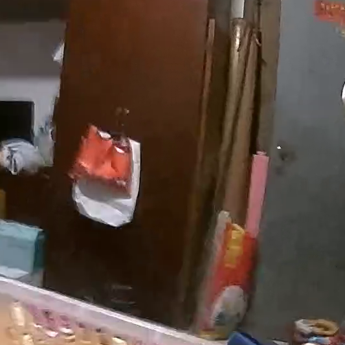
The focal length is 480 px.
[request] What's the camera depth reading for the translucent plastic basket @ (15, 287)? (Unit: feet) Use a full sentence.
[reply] The camera is separated from the translucent plastic basket @ (15, 287) by 1.3 ft.
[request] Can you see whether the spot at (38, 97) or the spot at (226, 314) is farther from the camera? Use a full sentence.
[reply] From the camera's viewpoint, the farther of the spot at (38, 97) and the spot at (226, 314) is the spot at (38, 97).
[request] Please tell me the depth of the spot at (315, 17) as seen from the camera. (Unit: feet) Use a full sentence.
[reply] Seen from the camera, the spot at (315, 17) lies at a depth of 8.1 ft.
